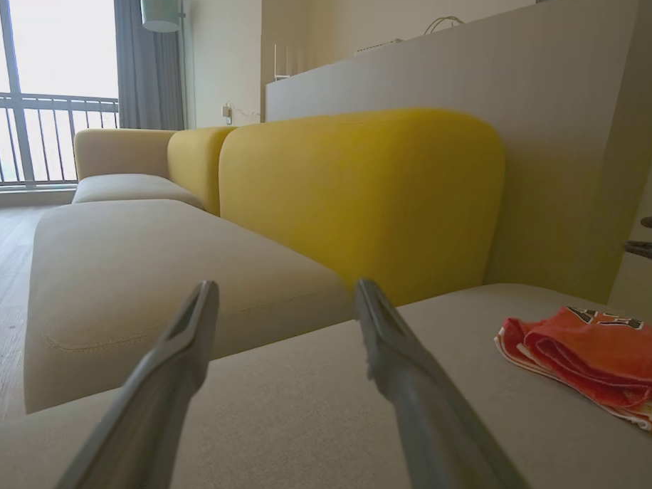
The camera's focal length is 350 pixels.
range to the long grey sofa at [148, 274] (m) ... 0.605
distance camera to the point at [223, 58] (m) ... 1.938
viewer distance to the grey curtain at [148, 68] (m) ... 2.640
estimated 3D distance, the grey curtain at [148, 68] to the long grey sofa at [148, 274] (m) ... 2.758
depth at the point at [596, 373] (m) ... 0.344
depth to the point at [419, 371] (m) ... 0.073
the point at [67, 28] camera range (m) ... 2.388
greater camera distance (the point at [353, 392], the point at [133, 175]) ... point at [133, 175]
